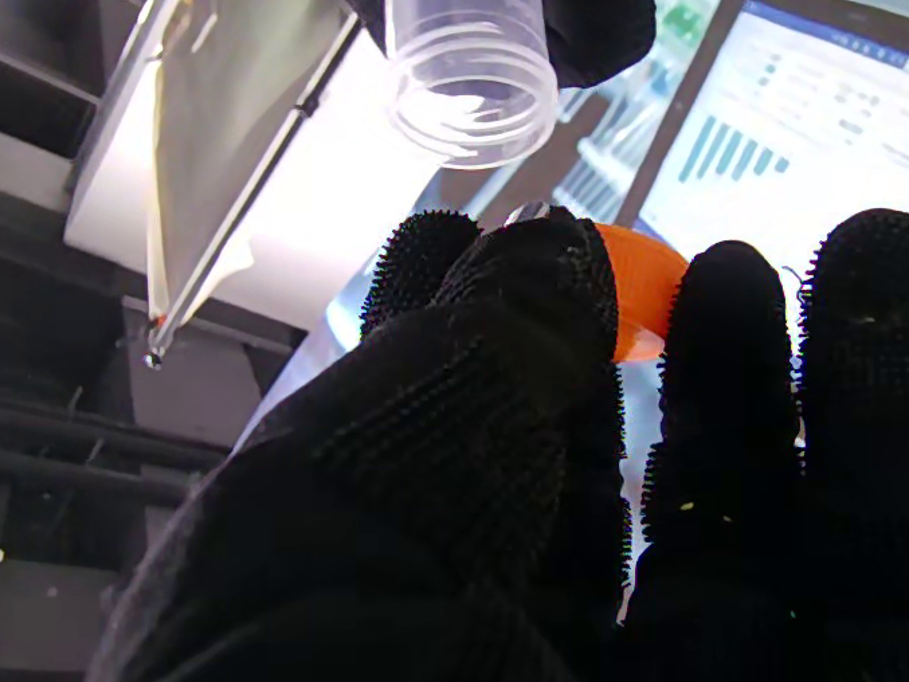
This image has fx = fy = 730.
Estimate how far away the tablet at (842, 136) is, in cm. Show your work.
True size ≈ 27.8 cm
Endpoints: (803, 272), (879, 9)
Apparent size = √((879 - 803)² + (272 - 9)²) = 274 px
Depth = focal length · true size / apparent size = 730 · 27.8 / 274 = 74.1 cm
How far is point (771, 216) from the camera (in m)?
0.757
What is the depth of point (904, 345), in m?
0.102
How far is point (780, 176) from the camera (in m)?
0.762
